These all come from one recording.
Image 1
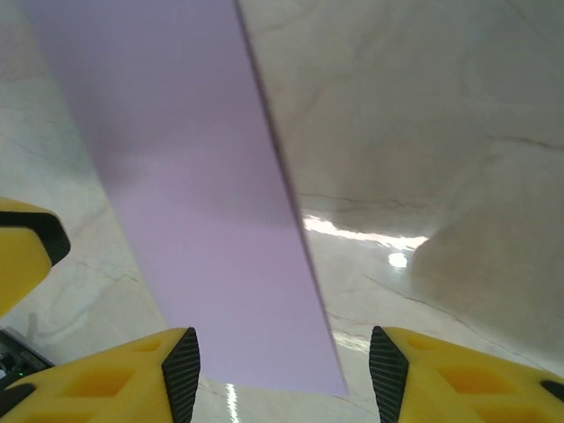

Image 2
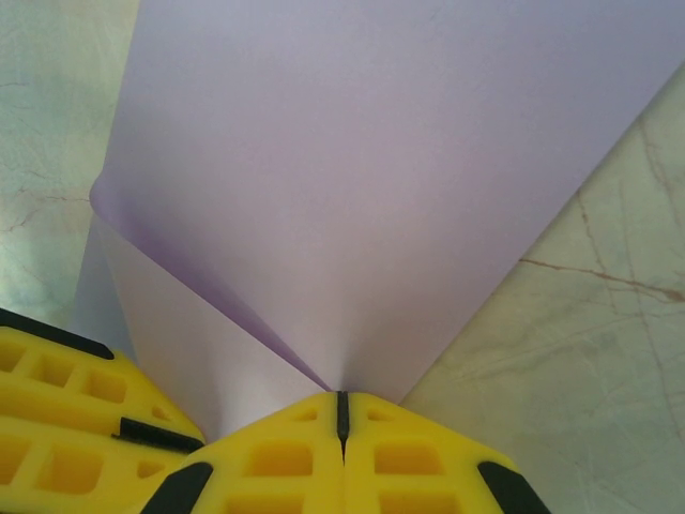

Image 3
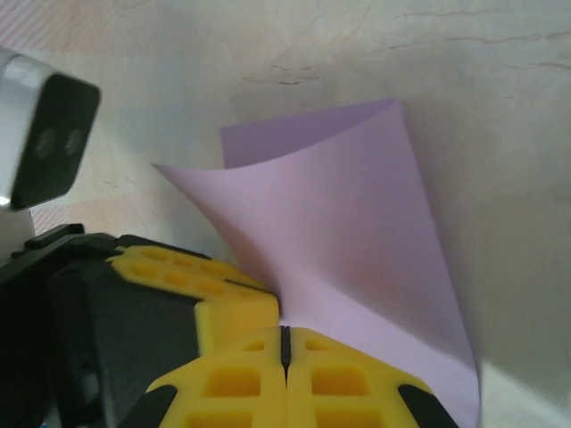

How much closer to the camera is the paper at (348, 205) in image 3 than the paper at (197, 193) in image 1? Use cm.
3 cm.
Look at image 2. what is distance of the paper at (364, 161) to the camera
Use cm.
8 cm.
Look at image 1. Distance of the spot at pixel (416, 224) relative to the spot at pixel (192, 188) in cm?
8 cm.
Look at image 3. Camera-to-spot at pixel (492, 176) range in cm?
8 cm.
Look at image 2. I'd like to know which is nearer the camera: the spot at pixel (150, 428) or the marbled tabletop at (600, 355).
The marbled tabletop at (600, 355).
